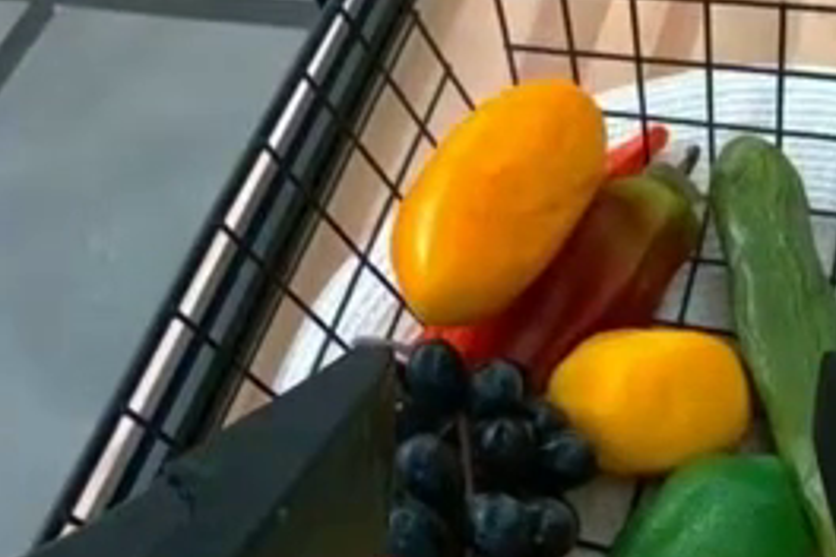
**Question:** Teleop here, how wide is the lemon @ (644, 397) so I can set the jaws? Roughly is fine.
**Answer:** 6 centimetres

**Question:** The lemon @ (644, 397) is how far from the cucumber @ (783, 327)? Roughly is fine.
**Answer:** 5 centimetres

